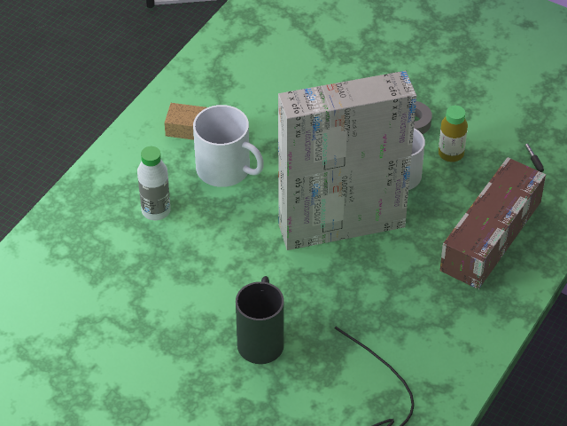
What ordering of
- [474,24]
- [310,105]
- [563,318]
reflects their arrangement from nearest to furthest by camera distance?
[310,105] → [474,24] → [563,318]

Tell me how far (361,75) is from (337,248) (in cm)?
38.4

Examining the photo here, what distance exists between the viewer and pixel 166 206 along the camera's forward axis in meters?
2.502

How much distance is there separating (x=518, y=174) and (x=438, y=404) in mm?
414

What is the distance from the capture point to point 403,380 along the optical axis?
7.582 feet

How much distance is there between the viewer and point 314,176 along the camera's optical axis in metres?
2.358

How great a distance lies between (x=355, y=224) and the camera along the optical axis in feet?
8.092

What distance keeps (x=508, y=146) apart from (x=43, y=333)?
0.817 meters

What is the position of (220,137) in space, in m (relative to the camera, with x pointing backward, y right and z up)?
(-2.594, -0.103, 0.123)

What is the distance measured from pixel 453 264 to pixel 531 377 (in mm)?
895

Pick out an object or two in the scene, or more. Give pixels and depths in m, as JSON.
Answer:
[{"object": "mug", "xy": [260, 321], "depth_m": 2.256}, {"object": "box", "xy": [492, 223], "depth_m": 2.421}]

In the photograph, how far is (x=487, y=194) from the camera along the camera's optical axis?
8.067 feet

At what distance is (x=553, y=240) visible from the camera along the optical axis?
2487mm

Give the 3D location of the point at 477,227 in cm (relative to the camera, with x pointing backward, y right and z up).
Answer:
(-241.6, 29.3, -2.2)

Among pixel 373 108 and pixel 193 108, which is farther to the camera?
pixel 193 108

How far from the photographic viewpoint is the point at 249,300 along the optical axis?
2321 millimetres

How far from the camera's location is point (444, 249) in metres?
2.405

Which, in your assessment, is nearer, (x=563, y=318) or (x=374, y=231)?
(x=374, y=231)
